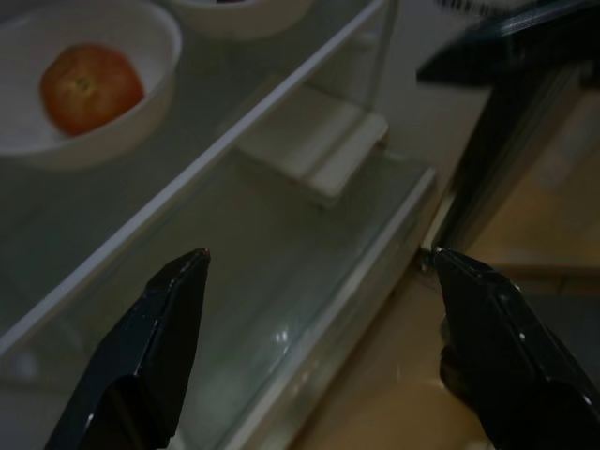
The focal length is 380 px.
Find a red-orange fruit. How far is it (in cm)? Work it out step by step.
Position in the image: (90, 86)
Edge pixels: (44, 107), (130, 64)
Apparent size = √((130 - 44)² + (107 - 64)²) = 96 px
Physical size ≈ 6.0 cm
Depth = focal length × physical size / apparent size = 380 × 6.0 / 96 = 23.8 cm
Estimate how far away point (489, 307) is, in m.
0.078
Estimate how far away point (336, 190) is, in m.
0.461
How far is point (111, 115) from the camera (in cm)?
23.7
